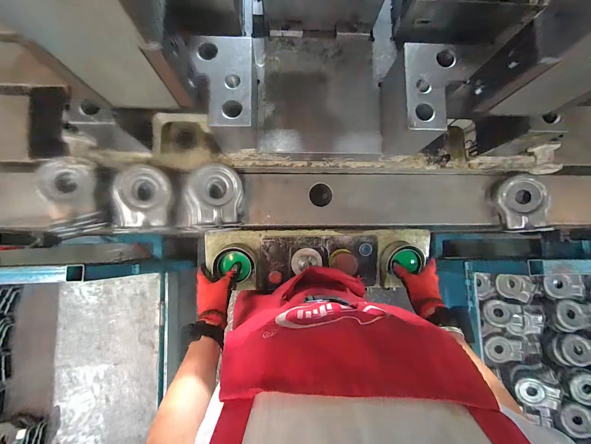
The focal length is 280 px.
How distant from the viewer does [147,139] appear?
47.5 centimetres

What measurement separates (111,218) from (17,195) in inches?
9.03

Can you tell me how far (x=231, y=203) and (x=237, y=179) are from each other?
51mm

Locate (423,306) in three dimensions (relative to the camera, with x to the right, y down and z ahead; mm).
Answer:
(238, 156, 515)

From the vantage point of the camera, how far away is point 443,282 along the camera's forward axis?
3.192ft

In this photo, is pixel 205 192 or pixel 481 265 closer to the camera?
pixel 205 192

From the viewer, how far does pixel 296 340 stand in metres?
0.271

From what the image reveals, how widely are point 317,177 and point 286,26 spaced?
0.278 meters

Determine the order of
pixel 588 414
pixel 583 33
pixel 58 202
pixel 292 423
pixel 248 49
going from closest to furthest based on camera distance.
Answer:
pixel 292 423 < pixel 583 33 < pixel 248 49 < pixel 58 202 < pixel 588 414

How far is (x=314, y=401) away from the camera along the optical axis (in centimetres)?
21.1

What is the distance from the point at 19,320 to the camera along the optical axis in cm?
89.3

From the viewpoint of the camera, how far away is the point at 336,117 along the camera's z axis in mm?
492

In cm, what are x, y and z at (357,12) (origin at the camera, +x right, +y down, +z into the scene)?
(10.8, -36.4, 48.9)

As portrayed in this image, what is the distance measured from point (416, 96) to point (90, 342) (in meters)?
1.143

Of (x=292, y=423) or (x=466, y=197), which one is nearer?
(x=292, y=423)

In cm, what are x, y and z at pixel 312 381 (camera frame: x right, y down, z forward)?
(1.4, 13.2, 23.0)

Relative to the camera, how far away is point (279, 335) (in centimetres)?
28.2

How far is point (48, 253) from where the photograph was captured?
4.735 ft

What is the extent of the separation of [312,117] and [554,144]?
410 mm

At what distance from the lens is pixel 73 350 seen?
0.903 m

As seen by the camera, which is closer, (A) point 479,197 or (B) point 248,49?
(B) point 248,49

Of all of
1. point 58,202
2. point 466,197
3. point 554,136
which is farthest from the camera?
point 466,197

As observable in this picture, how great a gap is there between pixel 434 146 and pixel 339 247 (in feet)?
0.967
